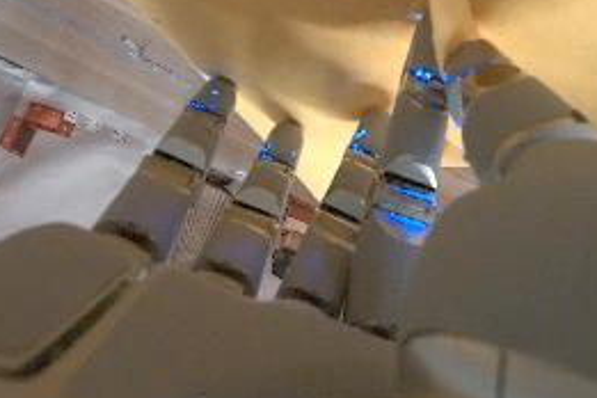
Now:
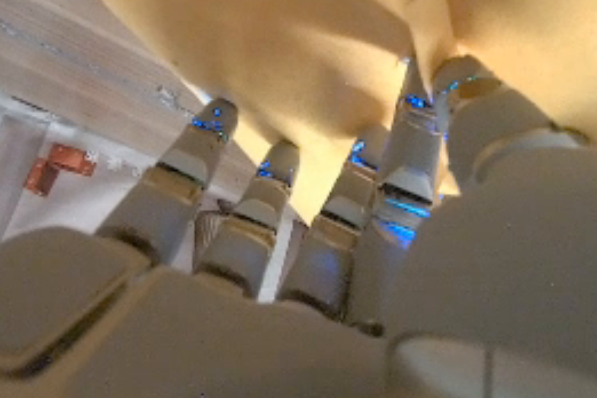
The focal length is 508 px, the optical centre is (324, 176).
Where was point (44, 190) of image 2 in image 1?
[20, 150]
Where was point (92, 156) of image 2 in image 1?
[71, 117]
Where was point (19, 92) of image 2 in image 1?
out of view
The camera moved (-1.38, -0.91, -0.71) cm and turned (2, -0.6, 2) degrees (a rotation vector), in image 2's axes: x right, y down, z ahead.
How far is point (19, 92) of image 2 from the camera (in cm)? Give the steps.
Same point in image 1: out of view, so can't triangulate
Depth by eye ~ 46.5 cm
